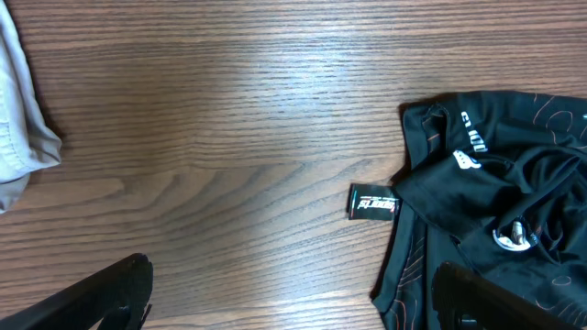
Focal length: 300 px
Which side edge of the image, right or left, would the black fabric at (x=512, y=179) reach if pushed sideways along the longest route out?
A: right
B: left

B: left

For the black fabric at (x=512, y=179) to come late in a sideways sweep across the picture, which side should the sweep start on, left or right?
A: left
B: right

A: left

